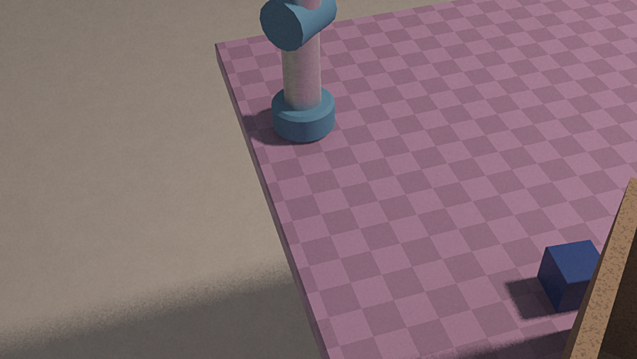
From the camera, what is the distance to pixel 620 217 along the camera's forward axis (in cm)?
42.4

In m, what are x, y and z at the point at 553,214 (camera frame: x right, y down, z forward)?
(0.226, 0.033, 0.661)

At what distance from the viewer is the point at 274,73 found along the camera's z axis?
2.769 ft

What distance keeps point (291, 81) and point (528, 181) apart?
261 millimetres

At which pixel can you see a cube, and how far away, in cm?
(567, 273), 55.7 cm

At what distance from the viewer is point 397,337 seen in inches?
22.21

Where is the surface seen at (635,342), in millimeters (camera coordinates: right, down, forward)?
(241, 124, 523)

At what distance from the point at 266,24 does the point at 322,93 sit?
11.5 cm

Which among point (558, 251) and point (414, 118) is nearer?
point (558, 251)

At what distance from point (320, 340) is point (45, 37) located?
239.8 cm

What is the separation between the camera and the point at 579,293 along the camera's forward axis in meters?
0.563

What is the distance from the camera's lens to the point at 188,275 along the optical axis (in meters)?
1.758

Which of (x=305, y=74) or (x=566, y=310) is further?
(x=305, y=74)

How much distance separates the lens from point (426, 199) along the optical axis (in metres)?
0.680

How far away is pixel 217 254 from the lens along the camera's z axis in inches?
71.11

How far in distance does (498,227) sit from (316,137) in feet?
0.707

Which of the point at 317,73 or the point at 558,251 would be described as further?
the point at 317,73

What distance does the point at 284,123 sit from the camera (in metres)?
0.732
